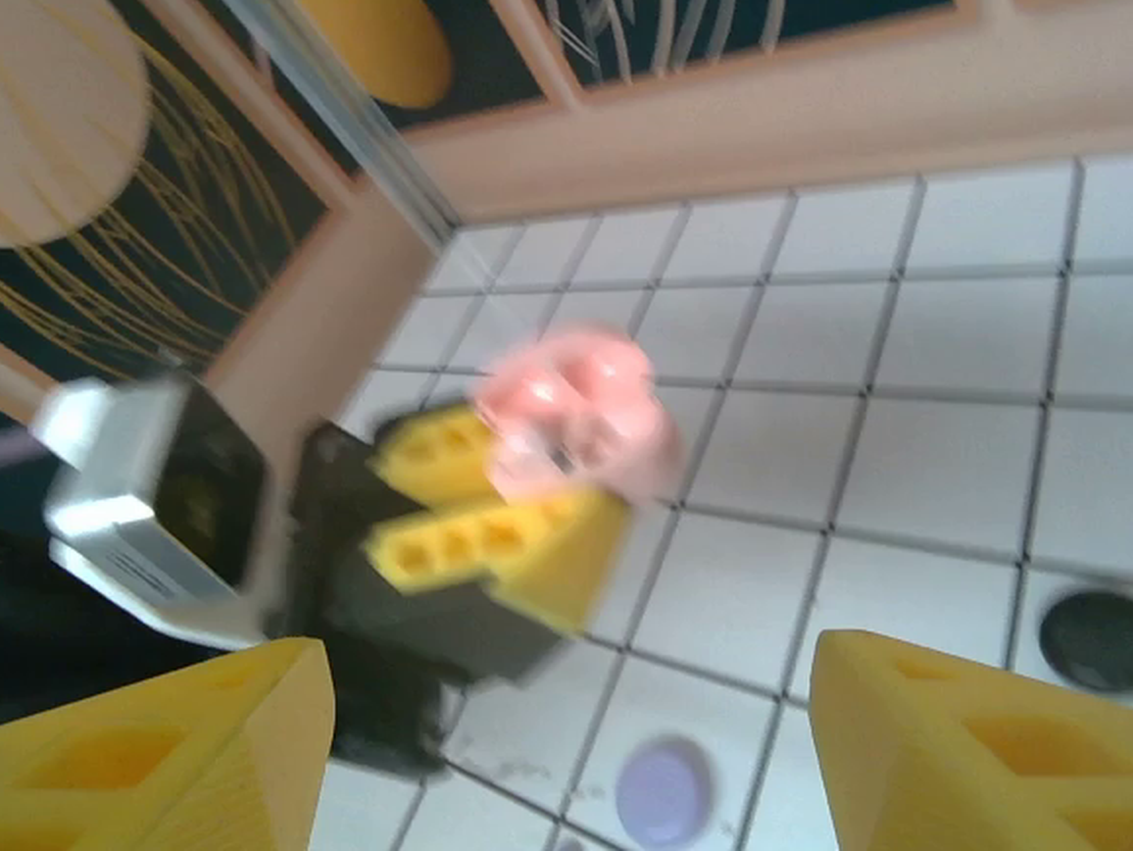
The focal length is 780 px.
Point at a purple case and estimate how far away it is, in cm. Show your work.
Pixel: (665, 789)
Edges: (616, 793), (714, 793)
Span in pixels = 714 − 616 = 98 px
Real span ≈ 5.2 cm
Depth = focal length × real span / span in pixels = 780 × 5.2 / 98 = 41.4 cm
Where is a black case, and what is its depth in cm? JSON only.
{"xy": [1102, 638], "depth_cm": 34.0}
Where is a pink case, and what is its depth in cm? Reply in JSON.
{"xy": [577, 410], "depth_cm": 19.7}
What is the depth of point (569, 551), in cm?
18.8
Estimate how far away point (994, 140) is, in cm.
56.3
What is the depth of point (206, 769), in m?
0.063
